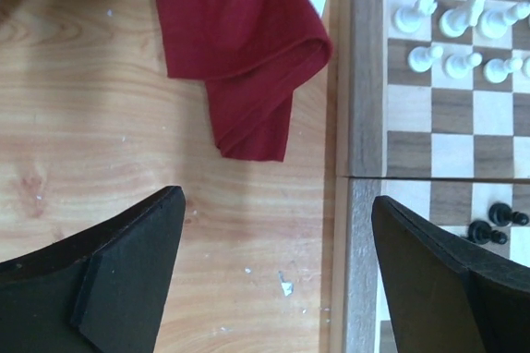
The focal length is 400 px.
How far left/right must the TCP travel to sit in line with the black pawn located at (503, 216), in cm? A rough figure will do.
Taken left-right from the claw, the black pawn located at (503, 216) is located 15 centimeters right.
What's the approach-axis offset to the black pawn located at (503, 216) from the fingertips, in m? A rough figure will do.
The along-axis distance from the fingertips to the black pawn located at (503, 216) works out to 0.05 meters.
